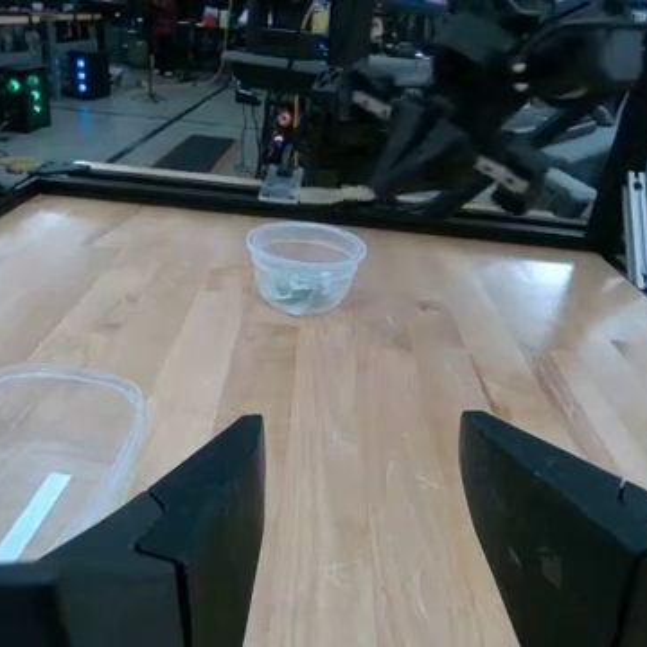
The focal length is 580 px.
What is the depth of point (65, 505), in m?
0.299
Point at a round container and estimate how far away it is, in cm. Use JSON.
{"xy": [313, 288], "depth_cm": 50.4}
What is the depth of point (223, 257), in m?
0.613
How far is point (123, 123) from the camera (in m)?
4.040
